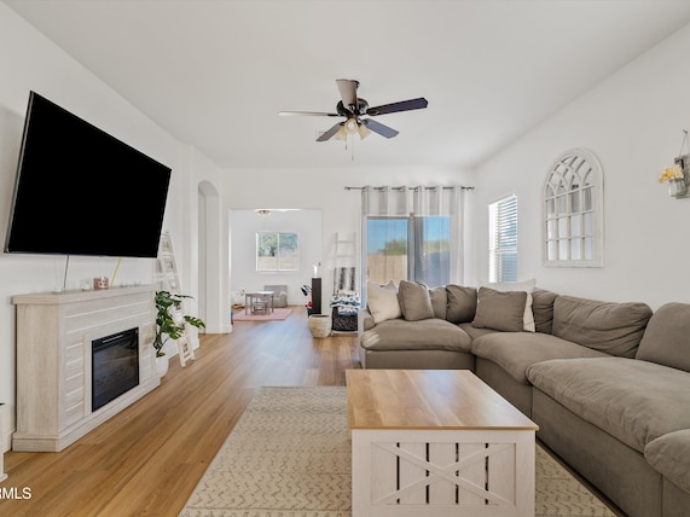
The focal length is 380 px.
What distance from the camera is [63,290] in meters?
2.73

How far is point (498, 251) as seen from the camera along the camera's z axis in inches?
227

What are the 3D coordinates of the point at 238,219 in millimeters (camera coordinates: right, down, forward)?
(-2984, -1097, 10598)

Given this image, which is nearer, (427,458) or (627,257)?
(427,458)

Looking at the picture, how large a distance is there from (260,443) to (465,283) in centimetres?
482

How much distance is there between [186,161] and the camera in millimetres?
4979

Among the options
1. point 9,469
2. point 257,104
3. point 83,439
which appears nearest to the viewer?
point 9,469

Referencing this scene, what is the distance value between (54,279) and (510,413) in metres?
3.10

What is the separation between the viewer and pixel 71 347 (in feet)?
8.06

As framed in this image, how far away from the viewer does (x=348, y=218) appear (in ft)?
21.1

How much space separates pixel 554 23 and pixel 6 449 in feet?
14.3

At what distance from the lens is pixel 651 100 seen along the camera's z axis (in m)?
2.88

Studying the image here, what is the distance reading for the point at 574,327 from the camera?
10.6 ft

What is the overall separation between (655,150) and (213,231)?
18.1ft

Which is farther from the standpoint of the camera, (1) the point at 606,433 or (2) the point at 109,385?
(2) the point at 109,385

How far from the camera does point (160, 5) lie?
2.25 metres

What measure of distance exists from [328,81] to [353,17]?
0.87 m

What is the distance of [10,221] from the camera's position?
210 cm

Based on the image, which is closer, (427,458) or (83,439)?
(427,458)

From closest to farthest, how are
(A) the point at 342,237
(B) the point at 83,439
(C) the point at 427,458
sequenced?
(C) the point at 427,458
(B) the point at 83,439
(A) the point at 342,237

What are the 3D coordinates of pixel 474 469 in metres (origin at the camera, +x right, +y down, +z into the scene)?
(0.56, 0.92, 1.69)

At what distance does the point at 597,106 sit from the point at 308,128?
283cm

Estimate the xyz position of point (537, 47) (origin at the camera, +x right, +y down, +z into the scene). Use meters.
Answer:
(1.37, -1.51, 2.80)
